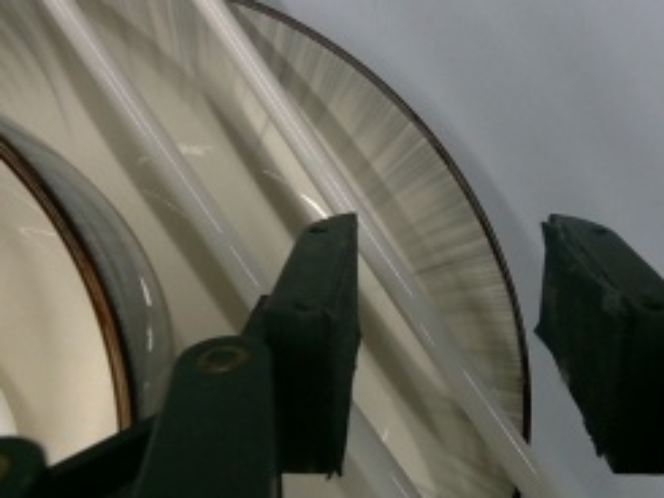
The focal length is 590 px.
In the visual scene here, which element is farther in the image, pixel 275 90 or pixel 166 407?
pixel 275 90

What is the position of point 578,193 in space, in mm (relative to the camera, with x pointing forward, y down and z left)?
(154, -15, -68)

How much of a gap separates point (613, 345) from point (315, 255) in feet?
0.139

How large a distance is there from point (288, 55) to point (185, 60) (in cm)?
2.4

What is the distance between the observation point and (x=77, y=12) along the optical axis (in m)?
0.123

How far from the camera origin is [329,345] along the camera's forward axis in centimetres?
7.2

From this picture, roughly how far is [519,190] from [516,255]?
0.018 meters

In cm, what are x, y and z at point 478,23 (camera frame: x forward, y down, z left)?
(15.4, -6.2, -4.0)

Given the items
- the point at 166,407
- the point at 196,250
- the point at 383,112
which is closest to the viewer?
the point at 166,407

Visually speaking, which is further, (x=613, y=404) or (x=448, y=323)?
(x=448, y=323)

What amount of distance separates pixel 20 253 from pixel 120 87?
0.135 ft

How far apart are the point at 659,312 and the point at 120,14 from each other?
119mm

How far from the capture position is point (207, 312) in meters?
0.148

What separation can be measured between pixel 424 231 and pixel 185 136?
2.43 inches

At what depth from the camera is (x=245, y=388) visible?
0.215 ft

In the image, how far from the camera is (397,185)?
133mm

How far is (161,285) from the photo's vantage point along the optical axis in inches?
5.69

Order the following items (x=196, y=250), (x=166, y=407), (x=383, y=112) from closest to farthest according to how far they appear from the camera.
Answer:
(x=166, y=407) < (x=383, y=112) < (x=196, y=250)

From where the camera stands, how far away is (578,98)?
15.4cm

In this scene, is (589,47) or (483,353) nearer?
(483,353)

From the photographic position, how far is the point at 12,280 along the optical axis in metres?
0.136

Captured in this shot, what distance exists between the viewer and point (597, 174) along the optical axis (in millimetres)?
154

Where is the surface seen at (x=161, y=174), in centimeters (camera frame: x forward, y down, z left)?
(14.3, -1.8, 3.9)
